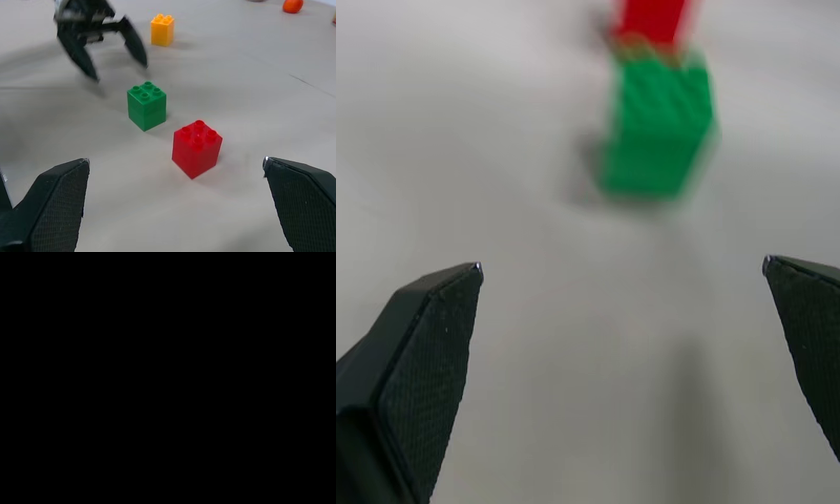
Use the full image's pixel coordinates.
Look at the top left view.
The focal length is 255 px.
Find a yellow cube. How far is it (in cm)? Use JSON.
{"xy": [163, 29], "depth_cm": 39.7}
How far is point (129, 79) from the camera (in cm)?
33.7
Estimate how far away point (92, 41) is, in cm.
33.1
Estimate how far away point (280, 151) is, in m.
0.25
